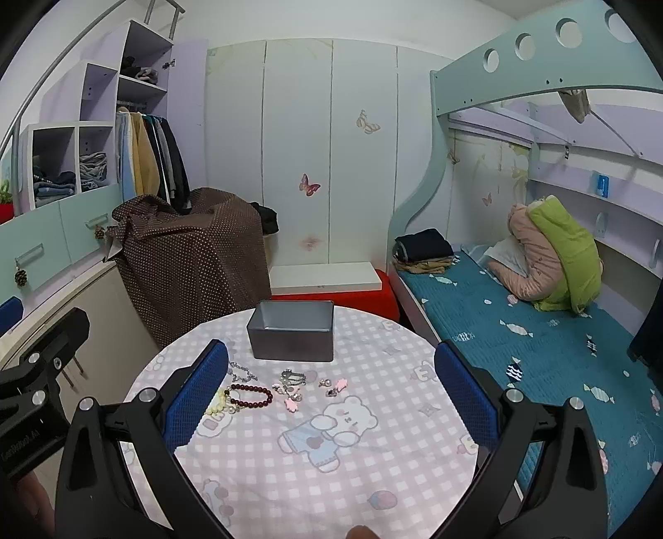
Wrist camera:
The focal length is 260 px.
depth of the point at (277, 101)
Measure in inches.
Roughly 47.6 inches.
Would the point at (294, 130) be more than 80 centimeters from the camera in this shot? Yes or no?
yes
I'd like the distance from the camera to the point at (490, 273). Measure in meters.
1.326 meters.
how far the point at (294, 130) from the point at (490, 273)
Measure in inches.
Around 55.7 inches, point to point.
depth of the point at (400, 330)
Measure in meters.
The camera is 0.490 meters from the point at (400, 330).
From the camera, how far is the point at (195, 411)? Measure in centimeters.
Close to 7.3 centimeters.
